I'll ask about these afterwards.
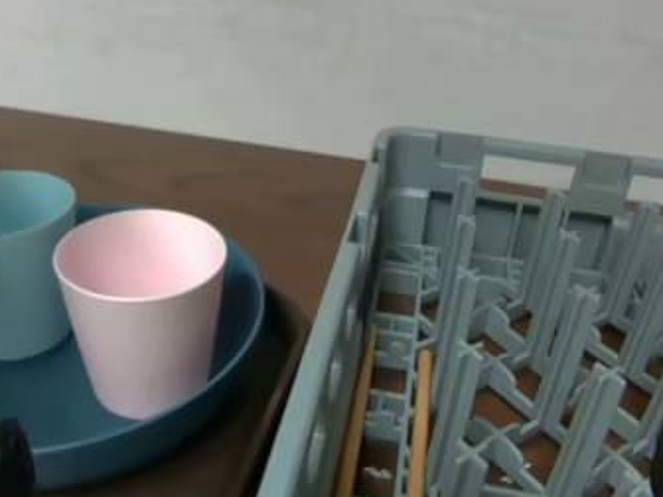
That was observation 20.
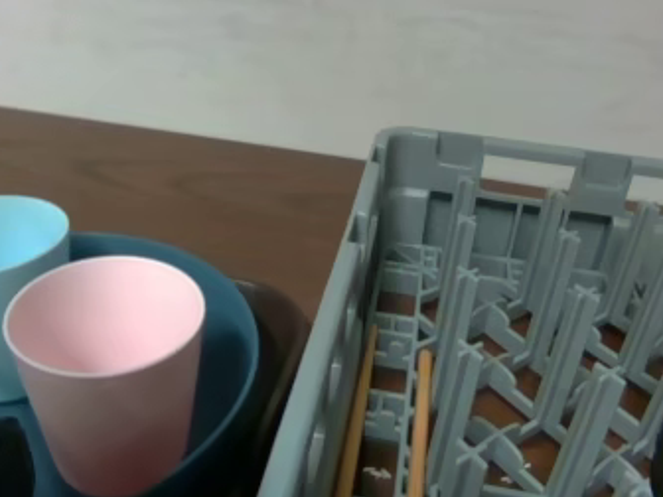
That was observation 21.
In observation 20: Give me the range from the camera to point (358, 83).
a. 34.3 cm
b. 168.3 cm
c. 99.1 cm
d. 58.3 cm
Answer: d. 58.3 cm
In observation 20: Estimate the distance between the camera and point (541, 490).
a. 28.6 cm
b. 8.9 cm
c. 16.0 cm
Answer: a. 28.6 cm
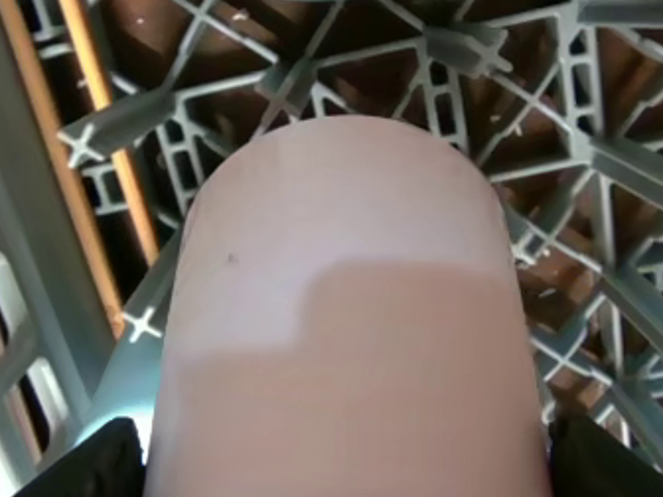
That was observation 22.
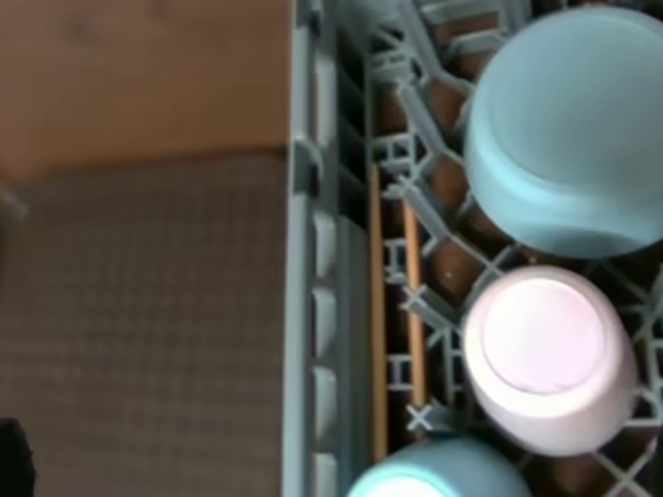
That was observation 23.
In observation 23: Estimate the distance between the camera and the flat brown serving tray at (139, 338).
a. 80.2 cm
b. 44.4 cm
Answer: b. 44.4 cm
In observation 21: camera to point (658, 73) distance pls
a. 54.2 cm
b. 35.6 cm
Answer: a. 54.2 cm
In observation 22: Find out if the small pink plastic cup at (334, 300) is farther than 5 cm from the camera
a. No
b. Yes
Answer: b. Yes
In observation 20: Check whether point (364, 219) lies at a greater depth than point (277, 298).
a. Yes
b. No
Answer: b. No
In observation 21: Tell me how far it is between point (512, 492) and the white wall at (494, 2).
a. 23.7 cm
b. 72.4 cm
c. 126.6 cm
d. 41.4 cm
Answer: d. 41.4 cm
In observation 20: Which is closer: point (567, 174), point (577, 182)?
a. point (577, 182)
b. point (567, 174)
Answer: a. point (577, 182)
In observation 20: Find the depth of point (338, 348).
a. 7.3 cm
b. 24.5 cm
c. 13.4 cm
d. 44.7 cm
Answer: b. 24.5 cm
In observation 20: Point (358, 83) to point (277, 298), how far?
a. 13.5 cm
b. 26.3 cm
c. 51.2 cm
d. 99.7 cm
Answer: b. 26.3 cm
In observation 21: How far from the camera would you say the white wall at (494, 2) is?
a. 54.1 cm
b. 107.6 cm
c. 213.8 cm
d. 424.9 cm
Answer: a. 54.1 cm
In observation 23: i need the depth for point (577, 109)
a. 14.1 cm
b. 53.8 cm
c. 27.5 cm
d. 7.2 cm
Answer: c. 27.5 cm
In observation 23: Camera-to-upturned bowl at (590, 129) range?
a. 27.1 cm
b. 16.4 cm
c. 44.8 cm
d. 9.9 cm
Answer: a. 27.1 cm
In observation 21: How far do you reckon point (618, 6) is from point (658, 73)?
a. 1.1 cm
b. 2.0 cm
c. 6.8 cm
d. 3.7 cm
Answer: c. 6.8 cm
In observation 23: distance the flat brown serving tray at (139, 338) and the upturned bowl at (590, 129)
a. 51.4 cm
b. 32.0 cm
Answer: b. 32.0 cm
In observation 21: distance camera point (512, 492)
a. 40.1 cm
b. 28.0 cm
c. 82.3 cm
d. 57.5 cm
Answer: b. 28.0 cm
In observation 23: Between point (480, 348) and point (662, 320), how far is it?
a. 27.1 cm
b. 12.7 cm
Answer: b. 12.7 cm
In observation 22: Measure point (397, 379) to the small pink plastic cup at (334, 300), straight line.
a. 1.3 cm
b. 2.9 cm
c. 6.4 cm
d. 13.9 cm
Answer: a. 1.3 cm
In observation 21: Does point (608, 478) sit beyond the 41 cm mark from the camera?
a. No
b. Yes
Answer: a. No
